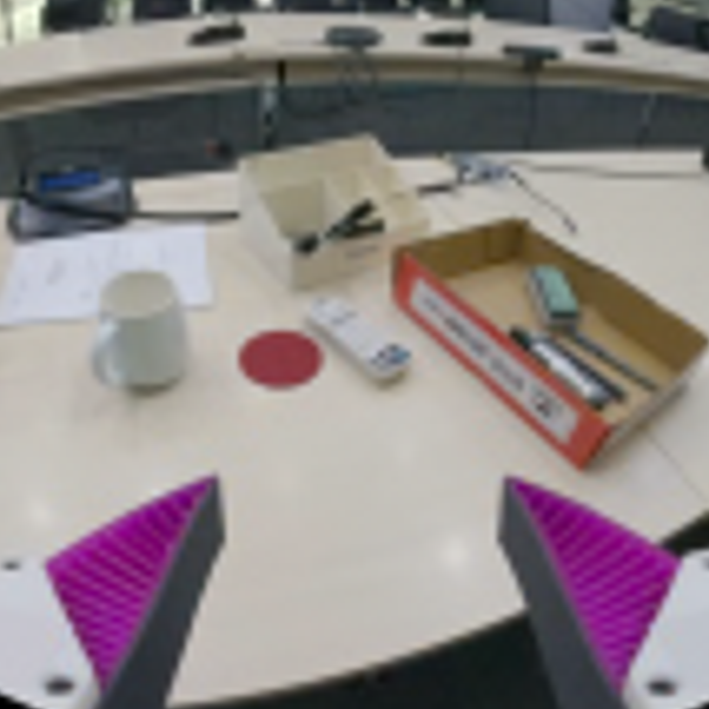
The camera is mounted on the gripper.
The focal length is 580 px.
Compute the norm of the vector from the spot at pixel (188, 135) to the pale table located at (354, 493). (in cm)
191.1cm
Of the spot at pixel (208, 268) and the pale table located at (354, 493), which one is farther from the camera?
the spot at pixel (208, 268)
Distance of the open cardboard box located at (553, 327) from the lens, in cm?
68.2cm
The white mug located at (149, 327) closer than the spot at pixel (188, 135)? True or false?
true
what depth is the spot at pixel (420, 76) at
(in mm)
1979mm
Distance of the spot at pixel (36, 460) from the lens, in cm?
48.8cm
